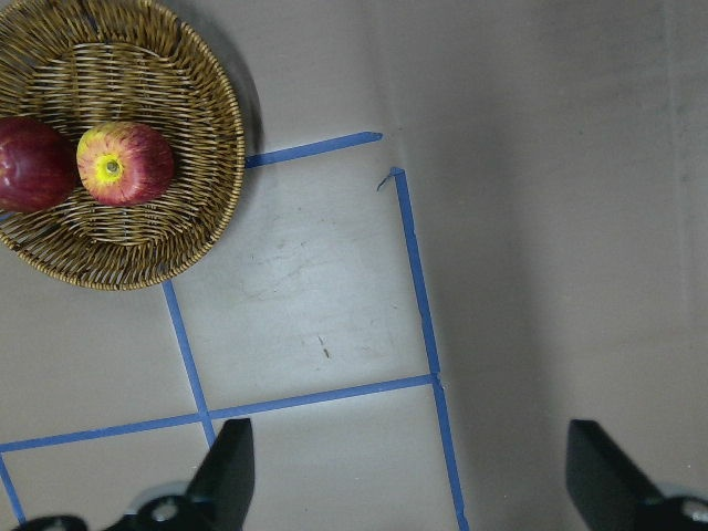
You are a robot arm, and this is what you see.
Operator: Say how far the point at x=591, y=180 is from the point at x=331, y=132. (Unit: centimeters)
Robot: 23.1
Operator: Say how far the point at x=485, y=414 is from the point at x=631, y=59. (Unit: centimeters)
Robot: 34.2
Operator: Say how far the point at x=225, y=127 is from the point at x=258, y=71. (Unit: centimeters)
Robot: 5.6
Operator: Depth reading at the point at x=225, y=127? (Unit: centimeters)
Robot: 43.5
Operator: Depth of the point at x=591, y=180 from the viewer? (Unit: centimeters)
Robot: 45.1
Operator: How far off is the point at x=331, y=132 from whoever took this picture? (Unit: centimeters)
Robot: 45.0
Operator: how far away is the point at x=440, y=91 from the camera in this shot
(Unit: centimeters)
Robot: 43.8
Operator: What's the camera's distance to the point at x=485, y=414? (Unit: centimeters)
Robot: 50.5
